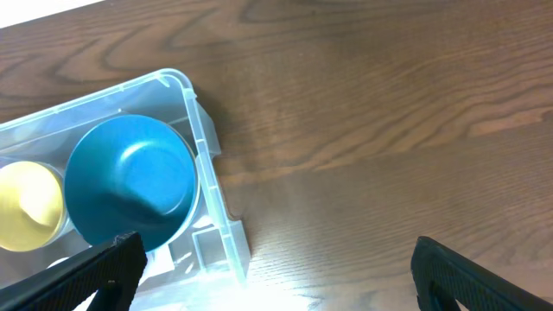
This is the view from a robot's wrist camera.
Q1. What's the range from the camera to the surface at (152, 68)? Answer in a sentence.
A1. I'd estimate 44.6 centimeters.

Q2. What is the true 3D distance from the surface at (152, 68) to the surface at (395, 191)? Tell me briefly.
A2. ~41.5 centimeters

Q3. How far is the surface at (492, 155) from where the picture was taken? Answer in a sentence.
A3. The depth is 38.7 centimeters.

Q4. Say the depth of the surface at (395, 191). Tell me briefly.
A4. Depth: 39.6 centimeters.

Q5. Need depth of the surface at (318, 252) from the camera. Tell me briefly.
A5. 40.0 centimeters, roughly.

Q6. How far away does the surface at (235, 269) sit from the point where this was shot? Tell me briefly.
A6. Roughly 28.4 centimeters.

